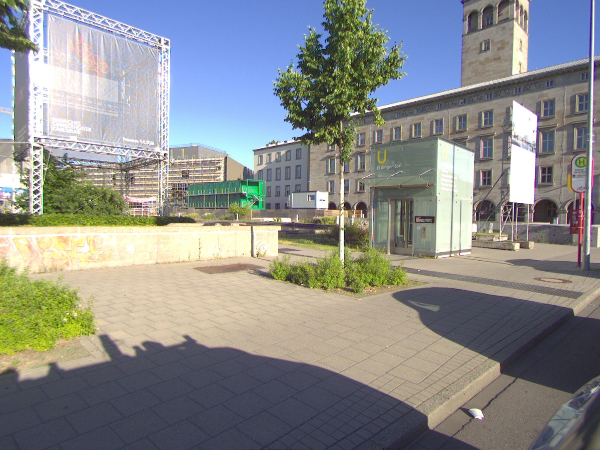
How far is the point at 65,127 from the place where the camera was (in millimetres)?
13247

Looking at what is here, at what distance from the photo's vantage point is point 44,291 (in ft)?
18.9

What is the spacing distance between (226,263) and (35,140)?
32.9ft

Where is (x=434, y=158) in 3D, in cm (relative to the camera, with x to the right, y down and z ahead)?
(479, -230, 1369)

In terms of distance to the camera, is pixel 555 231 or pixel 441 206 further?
pixel 555 231

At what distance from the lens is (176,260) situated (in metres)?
9.61

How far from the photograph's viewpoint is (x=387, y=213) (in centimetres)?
1502

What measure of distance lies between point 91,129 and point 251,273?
1005cm

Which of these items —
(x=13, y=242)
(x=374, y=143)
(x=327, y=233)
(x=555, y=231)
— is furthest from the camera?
(x=555, y=231)

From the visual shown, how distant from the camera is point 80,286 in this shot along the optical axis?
20.2ft

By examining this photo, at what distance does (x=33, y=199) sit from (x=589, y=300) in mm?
15963

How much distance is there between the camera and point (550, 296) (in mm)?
7377

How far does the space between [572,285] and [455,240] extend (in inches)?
243

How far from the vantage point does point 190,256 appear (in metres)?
9.90

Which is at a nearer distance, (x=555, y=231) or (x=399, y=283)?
(x=399, y=283)

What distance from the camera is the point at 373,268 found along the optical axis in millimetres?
7780

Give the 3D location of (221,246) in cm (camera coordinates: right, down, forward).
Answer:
(-226, 61, 1056)

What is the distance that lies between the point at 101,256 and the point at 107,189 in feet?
23.3

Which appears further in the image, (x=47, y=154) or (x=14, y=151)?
(x=14, y=151)

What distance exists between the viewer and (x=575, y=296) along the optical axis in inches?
291

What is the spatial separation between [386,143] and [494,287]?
27.3 ft

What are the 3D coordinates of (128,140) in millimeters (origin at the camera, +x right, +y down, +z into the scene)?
(-7081, -3386, 14926)

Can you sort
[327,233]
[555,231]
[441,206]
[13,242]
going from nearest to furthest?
1. [13,242]
2. [441,206]
3. [327,233]
4. [555,231]
